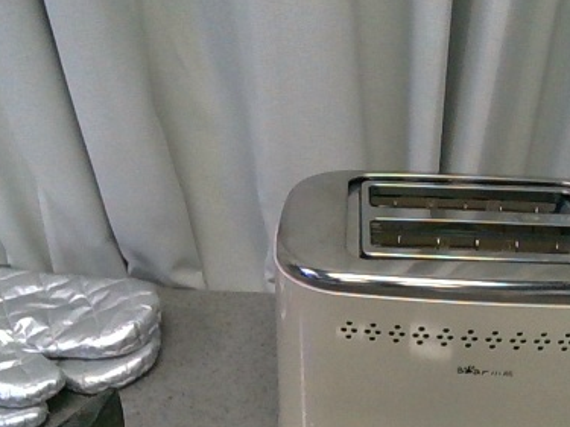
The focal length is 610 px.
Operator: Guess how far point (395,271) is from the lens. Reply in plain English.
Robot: Seen from the camera, point (395,271) lies at a depth of 32 centimetres.
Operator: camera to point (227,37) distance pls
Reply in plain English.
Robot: Point (227,37) lies at roughly 54 centimetres from the camera.
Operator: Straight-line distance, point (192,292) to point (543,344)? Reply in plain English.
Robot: Point (543,344) lies at a distance from point (192,292) of about 39 centimetres.
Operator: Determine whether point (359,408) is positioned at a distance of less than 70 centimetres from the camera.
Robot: yes
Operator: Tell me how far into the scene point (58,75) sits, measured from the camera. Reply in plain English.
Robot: Point (58,75) lies at roughly 54 centimetres from the camera.
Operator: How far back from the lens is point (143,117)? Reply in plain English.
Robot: The camera sees point (143,117) at a depth of 56 centimetres.
